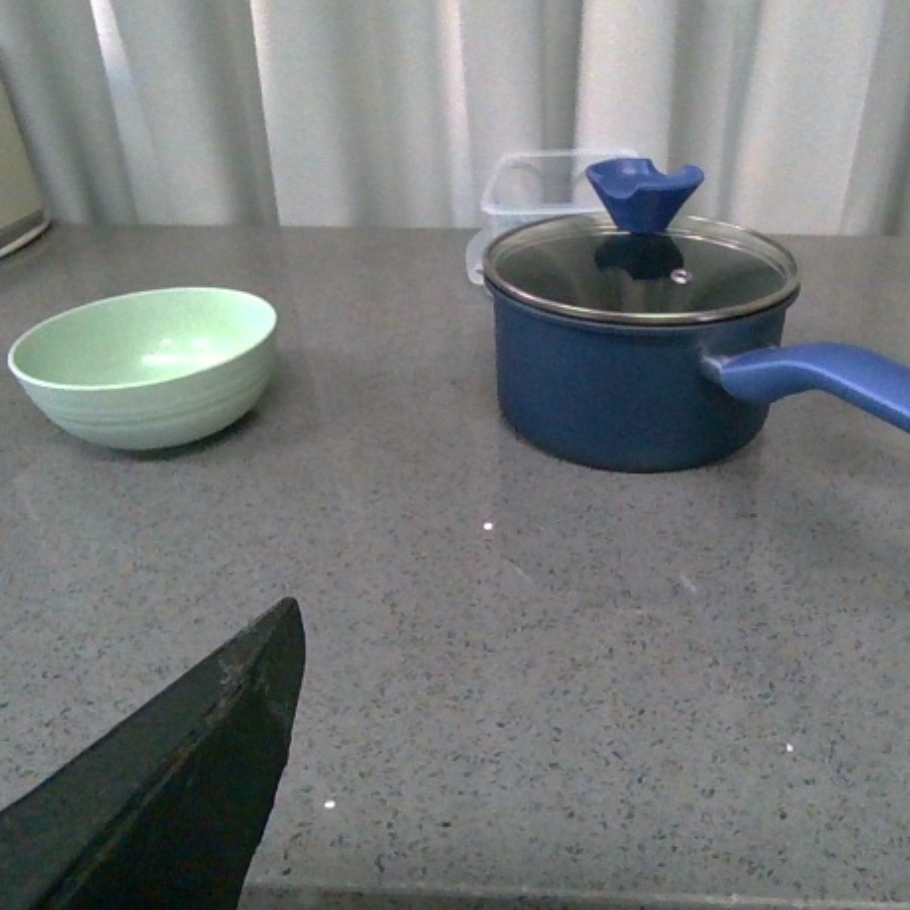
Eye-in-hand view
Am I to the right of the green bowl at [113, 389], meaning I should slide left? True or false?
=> true
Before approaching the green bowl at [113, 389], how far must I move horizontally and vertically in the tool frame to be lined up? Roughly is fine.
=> 0.22 m left / 0.10 m down.
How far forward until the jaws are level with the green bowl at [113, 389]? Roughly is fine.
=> 0.26 m.
